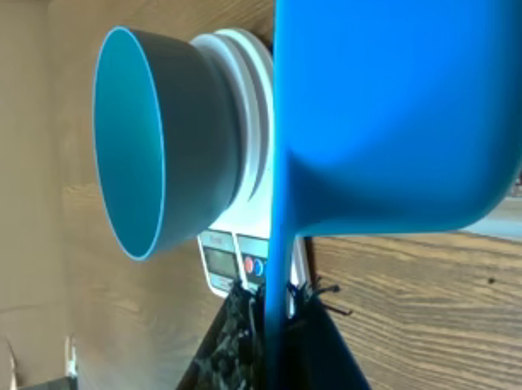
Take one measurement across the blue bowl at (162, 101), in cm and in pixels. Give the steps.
Physical span: about 14.0 cm
Opposite edges: (166, 38), (166, 249)
Span in the image = 249 - 38 = 211 px
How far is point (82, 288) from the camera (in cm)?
98.6
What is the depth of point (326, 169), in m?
0.090
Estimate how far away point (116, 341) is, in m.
0.821
